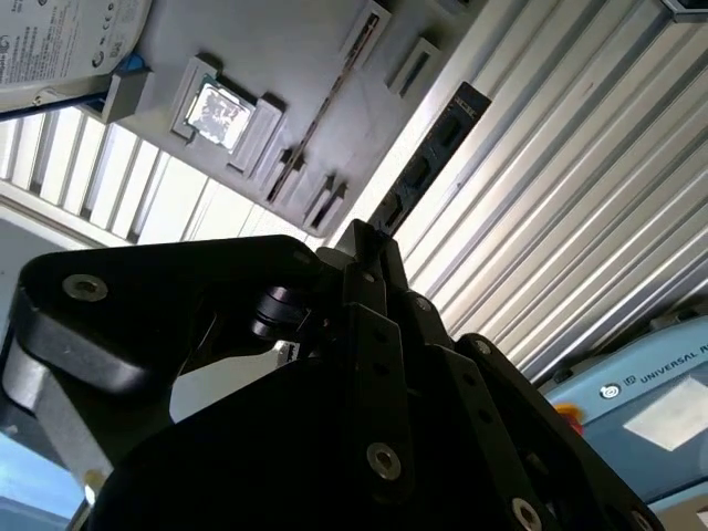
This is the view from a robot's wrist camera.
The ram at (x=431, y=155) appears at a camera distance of 5.4 inches.
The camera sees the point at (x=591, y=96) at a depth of 11.3 inches.
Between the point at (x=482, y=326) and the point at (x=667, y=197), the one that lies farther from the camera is the point at (x=482, y=326).
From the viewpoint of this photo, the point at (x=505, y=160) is 12.3 inches away.
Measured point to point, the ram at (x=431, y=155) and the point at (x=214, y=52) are 8.1 inches apart.
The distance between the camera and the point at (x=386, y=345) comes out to 3.5 inches.
